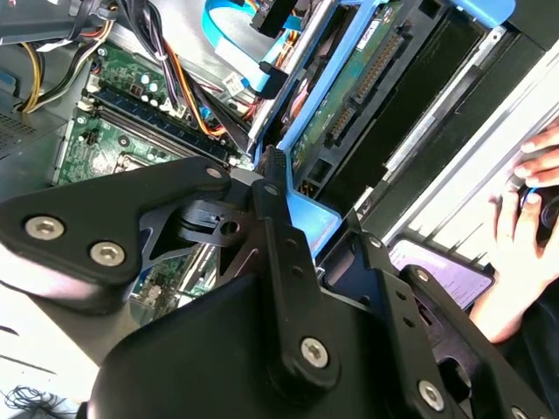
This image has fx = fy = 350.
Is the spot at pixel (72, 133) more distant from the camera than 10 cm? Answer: yes
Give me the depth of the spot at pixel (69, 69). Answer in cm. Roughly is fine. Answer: 31 cm
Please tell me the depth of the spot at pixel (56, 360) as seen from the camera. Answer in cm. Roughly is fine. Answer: 6 cm
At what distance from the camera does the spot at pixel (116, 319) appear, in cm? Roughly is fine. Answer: 7 cm
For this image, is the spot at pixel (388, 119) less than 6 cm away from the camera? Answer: no
